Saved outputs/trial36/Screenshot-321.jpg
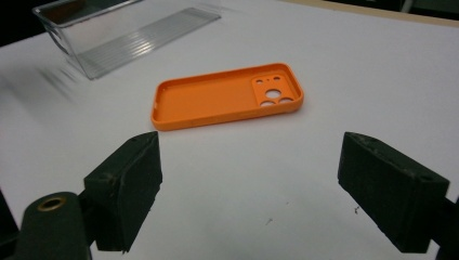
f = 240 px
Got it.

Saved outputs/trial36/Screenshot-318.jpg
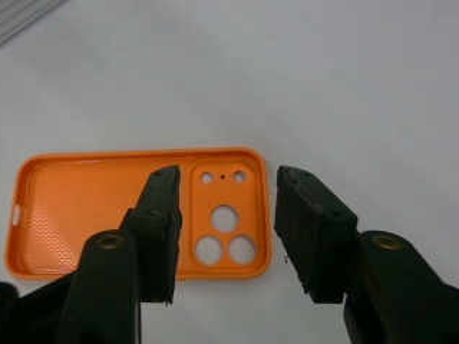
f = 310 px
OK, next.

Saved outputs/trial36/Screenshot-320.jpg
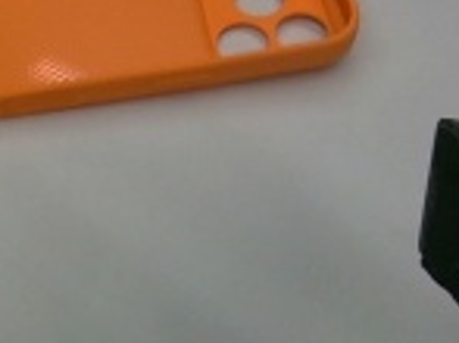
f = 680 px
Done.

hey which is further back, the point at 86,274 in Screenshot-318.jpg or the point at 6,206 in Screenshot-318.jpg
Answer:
Farther: the point at 6,206 in Screenshot-318.jpg
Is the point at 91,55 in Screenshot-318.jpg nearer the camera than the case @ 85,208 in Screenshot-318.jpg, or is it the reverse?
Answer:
The case @ 85,208 in Screenshot-318.jpg is closer.
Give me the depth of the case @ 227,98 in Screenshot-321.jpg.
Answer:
About 25.8 cm.
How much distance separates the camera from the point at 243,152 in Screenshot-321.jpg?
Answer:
About 20.6 cm.
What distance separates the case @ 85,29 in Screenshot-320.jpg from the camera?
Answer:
I'd estimate 22.0 cm.
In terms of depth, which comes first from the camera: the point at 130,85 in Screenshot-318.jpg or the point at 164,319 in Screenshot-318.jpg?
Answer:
Pretty sure it's the point at 164,319 in Screenshot-318.jpg.
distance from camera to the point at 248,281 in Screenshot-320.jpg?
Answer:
Around 18.4 cm.
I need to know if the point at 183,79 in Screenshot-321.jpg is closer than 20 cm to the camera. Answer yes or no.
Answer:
No
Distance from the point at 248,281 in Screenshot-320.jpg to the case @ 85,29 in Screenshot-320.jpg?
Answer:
It comes to 9.9 cm.
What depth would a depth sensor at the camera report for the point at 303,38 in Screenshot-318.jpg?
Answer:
Somewhere near 22.9 cm.
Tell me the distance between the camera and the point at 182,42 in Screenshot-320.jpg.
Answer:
Depth: 22.0 cm.
